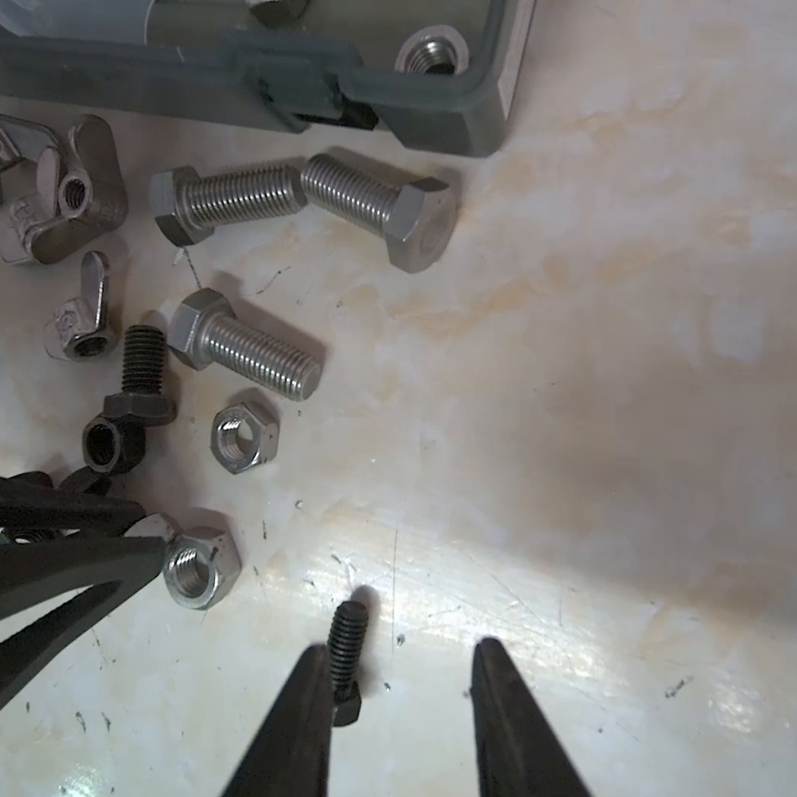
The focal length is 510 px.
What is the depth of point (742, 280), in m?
0.14
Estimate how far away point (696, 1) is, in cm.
14.7
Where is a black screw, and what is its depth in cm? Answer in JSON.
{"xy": [352, 616], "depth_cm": 16.9}
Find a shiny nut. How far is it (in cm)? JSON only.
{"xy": [200, 572], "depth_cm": 19.1}
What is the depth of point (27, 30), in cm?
15.9
